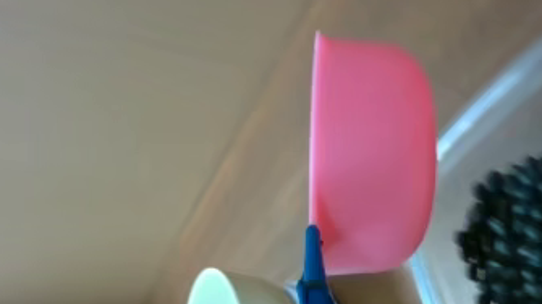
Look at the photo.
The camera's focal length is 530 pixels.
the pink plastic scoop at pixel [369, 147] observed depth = 134 millimetres
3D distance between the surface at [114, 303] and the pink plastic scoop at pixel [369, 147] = 1134 millimetres
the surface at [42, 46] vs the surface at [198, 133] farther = the surface at [198, 133]
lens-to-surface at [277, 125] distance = 605 millimetres
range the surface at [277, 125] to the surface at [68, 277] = 621 millimetres
